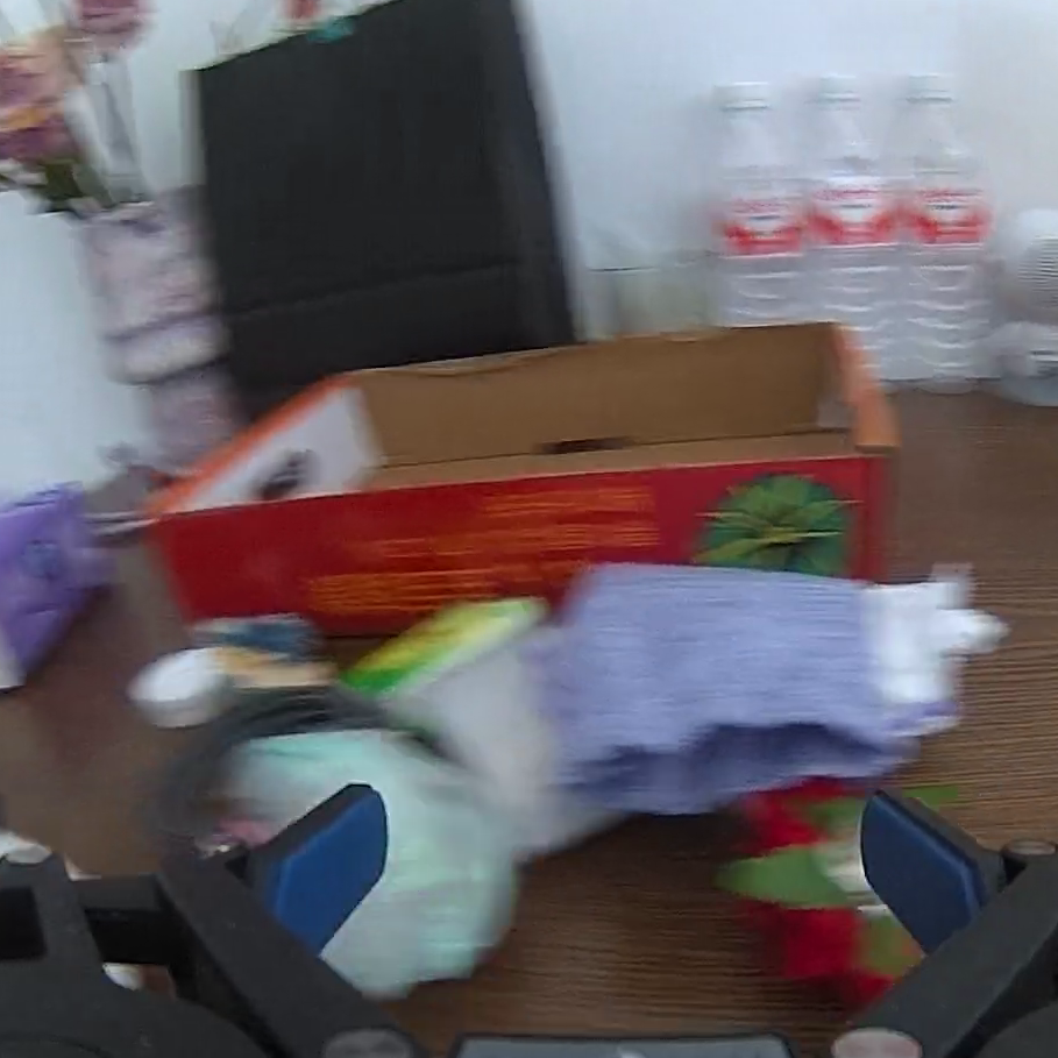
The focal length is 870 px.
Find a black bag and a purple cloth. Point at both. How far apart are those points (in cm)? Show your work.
Black bag: pixel (374, 167), depth ~ 51.0 cm
Purple cloth: pixel (690, 687), depth ~ 21.6 cm
Gap across the image ~ 35.8 cm
Depth gap = 51.0 - 21.6 = 29.4 cm
Total distance = sqrt(gap across the image**2 + depth gap**2) = sqrt(35.8**2 + 29.4**2) = 46.3 cm
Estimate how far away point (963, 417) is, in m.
0.527
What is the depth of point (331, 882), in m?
0.110
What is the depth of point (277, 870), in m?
0.098
